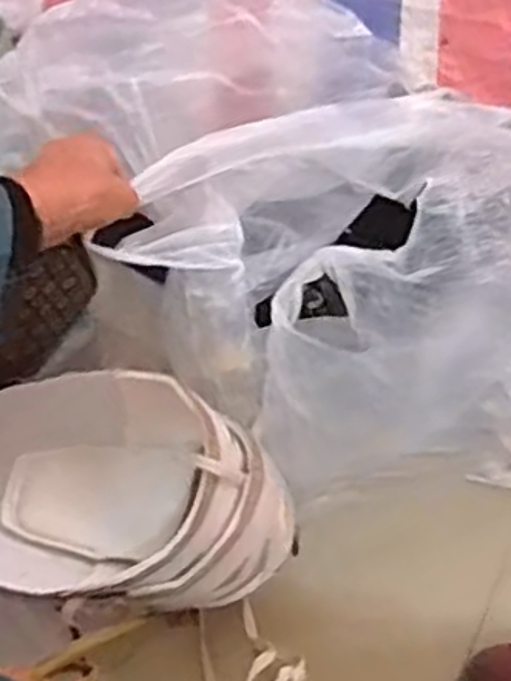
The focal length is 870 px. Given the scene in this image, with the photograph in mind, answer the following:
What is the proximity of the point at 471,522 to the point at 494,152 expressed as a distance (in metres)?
0.30

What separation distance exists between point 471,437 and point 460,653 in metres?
0.17

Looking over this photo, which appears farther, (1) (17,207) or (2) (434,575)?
(2) (434,575)

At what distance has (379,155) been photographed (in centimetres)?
69.8

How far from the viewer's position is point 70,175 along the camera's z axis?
1.927 ft

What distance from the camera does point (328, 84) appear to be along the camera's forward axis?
761 mm

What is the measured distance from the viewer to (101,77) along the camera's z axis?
71.2cm

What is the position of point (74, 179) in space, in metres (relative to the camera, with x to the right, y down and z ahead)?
(-0.116, -0.104, 0.582)

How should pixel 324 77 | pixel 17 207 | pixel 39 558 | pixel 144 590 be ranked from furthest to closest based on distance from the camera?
pixel 324 77
pixel 39 558
pixel 144 590
pixel 17 207

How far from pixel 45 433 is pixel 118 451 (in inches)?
2.74

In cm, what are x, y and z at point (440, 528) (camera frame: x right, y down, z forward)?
(15.5, 15.7, 72.0)

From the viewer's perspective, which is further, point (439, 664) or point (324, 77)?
point (324, 77)

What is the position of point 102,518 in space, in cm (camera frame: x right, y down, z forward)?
(-11.3, 13.4, 68.2)

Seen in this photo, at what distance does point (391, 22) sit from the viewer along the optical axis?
0.84 metres

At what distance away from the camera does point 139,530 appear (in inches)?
26.59

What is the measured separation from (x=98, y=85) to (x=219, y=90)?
99 millimetres

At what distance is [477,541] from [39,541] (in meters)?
0.34

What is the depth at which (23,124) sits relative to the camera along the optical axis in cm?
71.0

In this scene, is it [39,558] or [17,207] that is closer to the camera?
[17,207]

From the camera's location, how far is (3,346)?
28.12 inches

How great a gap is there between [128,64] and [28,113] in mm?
89

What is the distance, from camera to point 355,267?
0.64 metres

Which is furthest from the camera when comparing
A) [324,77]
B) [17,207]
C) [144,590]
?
[324,77]
